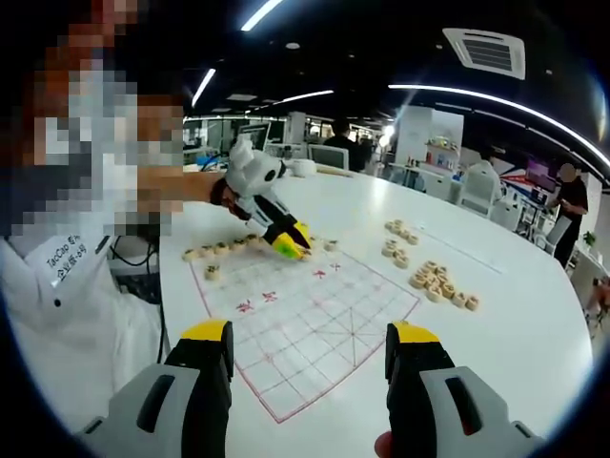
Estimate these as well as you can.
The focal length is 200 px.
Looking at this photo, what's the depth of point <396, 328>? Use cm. 9.4 centimetres.
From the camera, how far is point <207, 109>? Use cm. 463.1 centimetres.
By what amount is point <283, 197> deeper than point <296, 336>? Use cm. 46.3 centimetres.
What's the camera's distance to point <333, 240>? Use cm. 38.2 centimetres.
